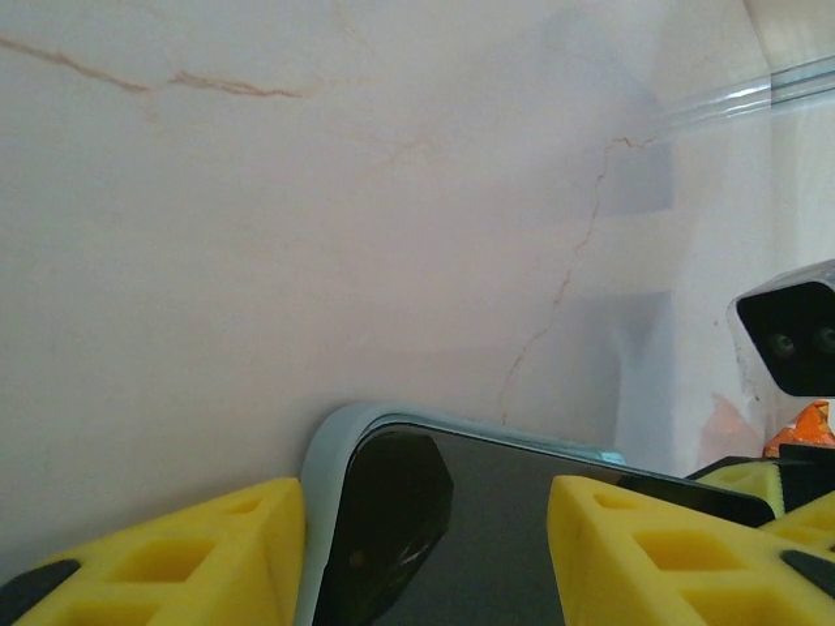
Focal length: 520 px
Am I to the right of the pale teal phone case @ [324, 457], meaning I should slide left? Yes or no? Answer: yes
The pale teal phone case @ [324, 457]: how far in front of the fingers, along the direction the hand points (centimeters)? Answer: approximately 0.9 cm
